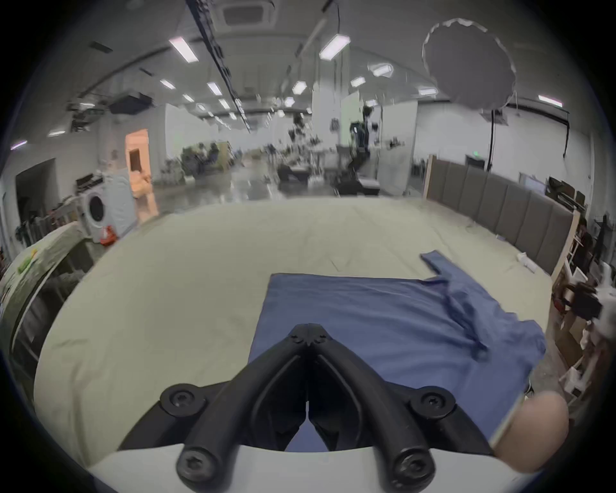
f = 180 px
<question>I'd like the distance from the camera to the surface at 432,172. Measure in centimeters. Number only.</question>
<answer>114</answer>
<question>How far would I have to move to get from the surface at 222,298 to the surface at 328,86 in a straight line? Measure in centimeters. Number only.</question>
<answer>706</answer>
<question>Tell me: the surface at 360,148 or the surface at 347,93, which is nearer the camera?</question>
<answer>surface at 360,148</answer>
